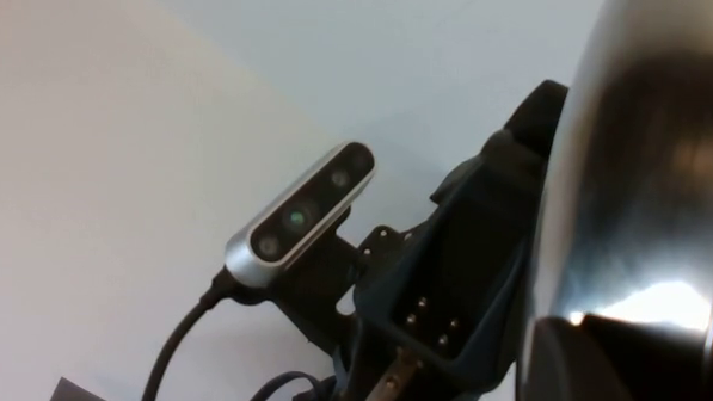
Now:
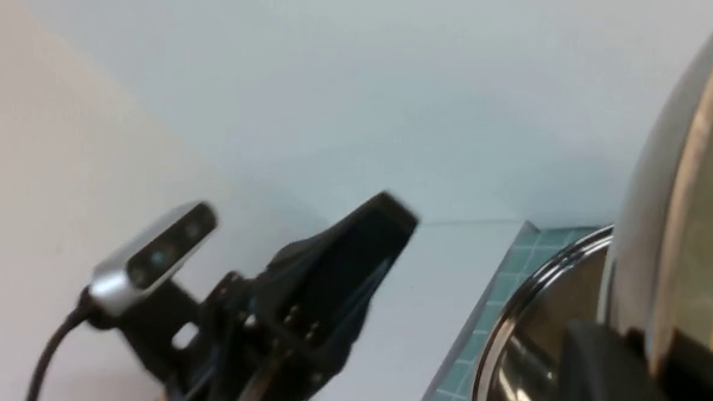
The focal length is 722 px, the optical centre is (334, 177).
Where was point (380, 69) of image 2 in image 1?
out of view
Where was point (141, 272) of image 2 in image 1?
moved
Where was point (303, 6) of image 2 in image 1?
out of view
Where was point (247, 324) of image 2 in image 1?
moved
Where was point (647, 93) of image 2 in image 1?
out of view
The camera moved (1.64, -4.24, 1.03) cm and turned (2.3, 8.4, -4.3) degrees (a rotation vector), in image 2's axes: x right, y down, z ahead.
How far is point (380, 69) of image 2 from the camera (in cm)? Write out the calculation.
Same point in image 1: out of view, so can't triangulate
Estimated depth ~ 76.3 cm
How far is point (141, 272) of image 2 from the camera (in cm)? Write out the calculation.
Same point in image 1: it moved, so can't triangulate
Estimated depth ~ 37.3 cm
